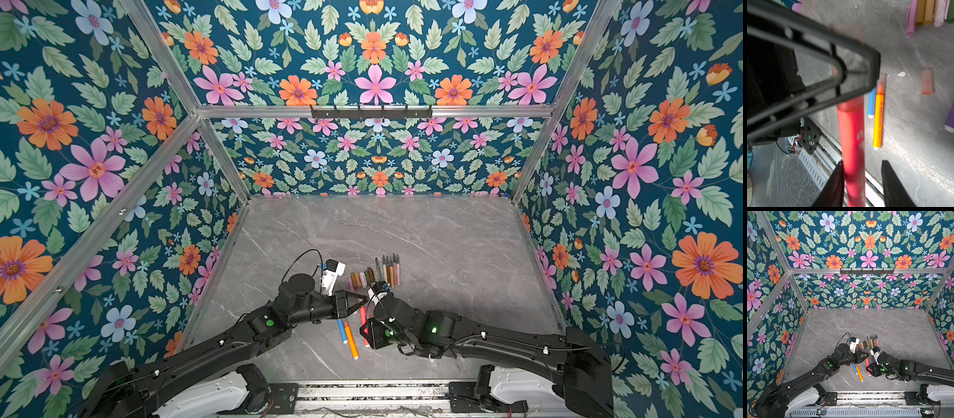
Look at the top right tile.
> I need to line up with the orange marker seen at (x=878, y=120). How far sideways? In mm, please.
Right 34 mm
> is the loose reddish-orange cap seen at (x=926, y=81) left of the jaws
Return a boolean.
False
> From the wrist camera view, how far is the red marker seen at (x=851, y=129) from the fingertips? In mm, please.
47 mm
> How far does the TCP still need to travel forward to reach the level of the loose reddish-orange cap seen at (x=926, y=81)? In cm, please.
11.2 cm
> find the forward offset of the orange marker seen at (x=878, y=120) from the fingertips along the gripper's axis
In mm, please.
119 mm
